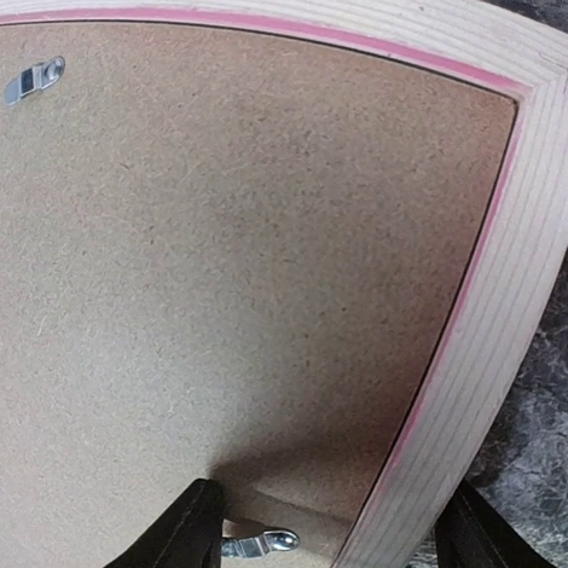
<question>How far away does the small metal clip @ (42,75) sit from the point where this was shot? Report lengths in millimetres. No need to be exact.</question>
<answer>89</answer>
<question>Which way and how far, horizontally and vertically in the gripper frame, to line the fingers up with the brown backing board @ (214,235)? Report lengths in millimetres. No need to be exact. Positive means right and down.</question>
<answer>[-26, -60]</answer>
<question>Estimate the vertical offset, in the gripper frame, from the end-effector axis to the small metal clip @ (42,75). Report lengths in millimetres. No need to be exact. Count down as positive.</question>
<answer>-105</answer>
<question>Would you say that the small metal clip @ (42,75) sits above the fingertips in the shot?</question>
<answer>yes</answer>
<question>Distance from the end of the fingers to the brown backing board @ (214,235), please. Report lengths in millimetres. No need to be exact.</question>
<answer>69</answer>
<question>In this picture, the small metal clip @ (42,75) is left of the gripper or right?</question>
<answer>left</answer>
